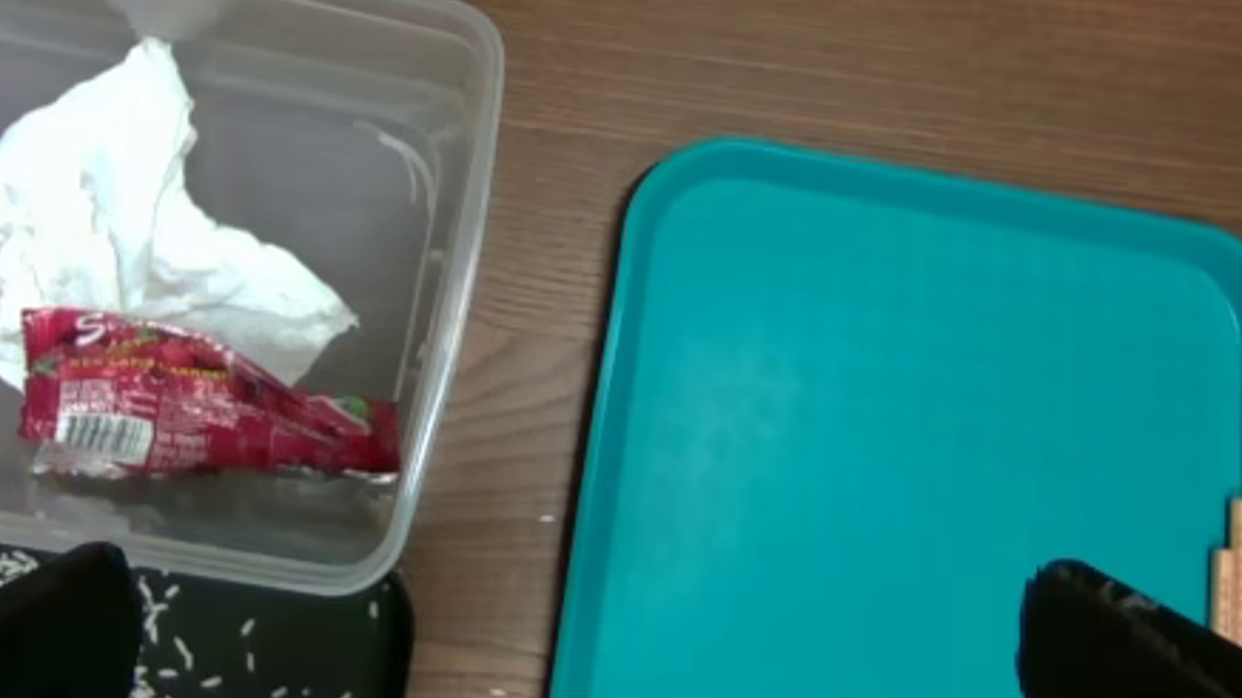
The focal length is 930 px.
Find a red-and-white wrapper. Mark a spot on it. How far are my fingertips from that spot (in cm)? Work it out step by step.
Where the fingertips would meet: pixel (574, 596), depth ~ 9.5 cm
Red-and-white wrapper: pixel (146, 403), depth ~ 32.7 cm
Ahead = object depth - fingertip depth = 32.7 - 9.5 = 23.2 cm
Right of the fingertips ~ -15.4 cm
Down from the fingertips ~ 1.4 cm
Straight-line distance = sqrt(ahead**2 + right**2 + down**2) = sqrt(23.2**2 + (-15.4)**2 + 1.4**2) = 27.9 cm
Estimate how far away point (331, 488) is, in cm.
35.1
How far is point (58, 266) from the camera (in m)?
0.333
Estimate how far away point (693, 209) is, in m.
0.395
